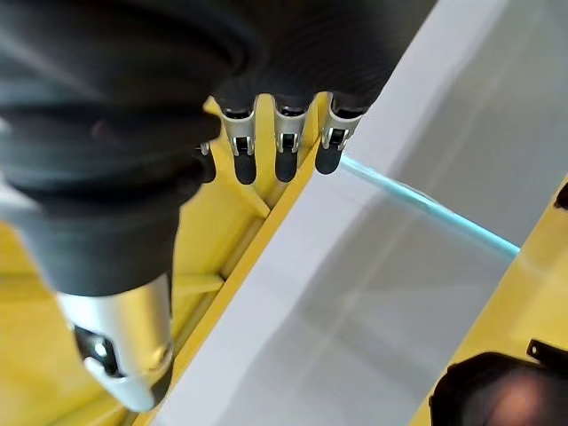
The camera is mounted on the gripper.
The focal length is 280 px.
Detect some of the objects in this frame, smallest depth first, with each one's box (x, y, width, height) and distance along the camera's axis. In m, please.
- black plastic part: [151, 361, 22, 45], 0.082 m
- black plastic part: [315, 144, 27, 31], 0.162 m
- black plastic part: [233, 153, 23, 32], 0.171 m
- black plastic part: [275, 149, 22, 34], 0.184 m
- black plastic part: [526, 339, 42, 36], 0.231 m
- black plastic part: [429, 352, 113, 74], 0.311 m
- black plastic part: [554, 184, 14, 26], 0.327 m

